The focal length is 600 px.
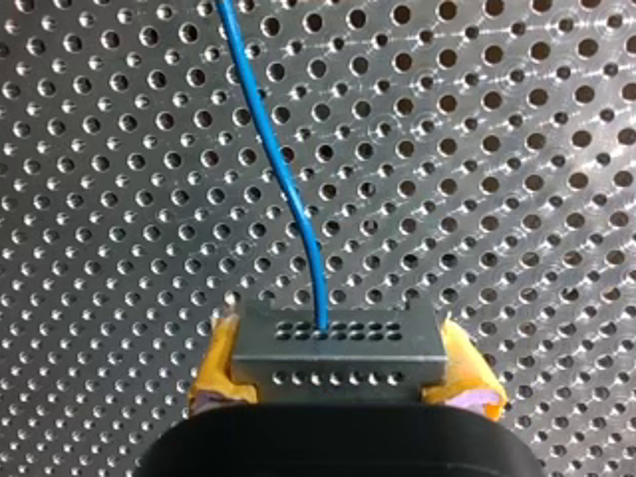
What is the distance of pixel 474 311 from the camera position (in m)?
0.321

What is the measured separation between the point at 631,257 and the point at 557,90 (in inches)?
3.61

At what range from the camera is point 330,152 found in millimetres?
305

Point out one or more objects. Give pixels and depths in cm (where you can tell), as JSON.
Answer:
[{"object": "perforated counter", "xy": [601, 150], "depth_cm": 27.8}, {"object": "connector", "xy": [340, 344]}]

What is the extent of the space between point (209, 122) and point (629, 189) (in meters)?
0.207

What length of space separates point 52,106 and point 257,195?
0.373ft

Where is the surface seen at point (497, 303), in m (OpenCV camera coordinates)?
(0.095, 0.034, 0.313)

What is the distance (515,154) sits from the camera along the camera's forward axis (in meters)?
0.285

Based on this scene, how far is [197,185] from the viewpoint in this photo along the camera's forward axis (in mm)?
317

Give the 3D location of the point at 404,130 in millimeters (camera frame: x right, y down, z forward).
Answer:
(42, -52, 289)

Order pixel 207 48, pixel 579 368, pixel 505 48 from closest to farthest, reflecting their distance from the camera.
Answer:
pixel 505 48, pixel 207 48, pixel 579 368

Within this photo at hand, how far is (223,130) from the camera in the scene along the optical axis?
11.97 inches

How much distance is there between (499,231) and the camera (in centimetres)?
29.9

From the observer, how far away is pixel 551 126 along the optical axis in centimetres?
27.7

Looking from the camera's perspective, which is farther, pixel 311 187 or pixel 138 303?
pixel 138 303

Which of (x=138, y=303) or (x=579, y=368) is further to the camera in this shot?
(x=138, y=303)

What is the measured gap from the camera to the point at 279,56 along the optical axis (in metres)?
0.286

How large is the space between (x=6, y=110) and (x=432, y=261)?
23.6 cm
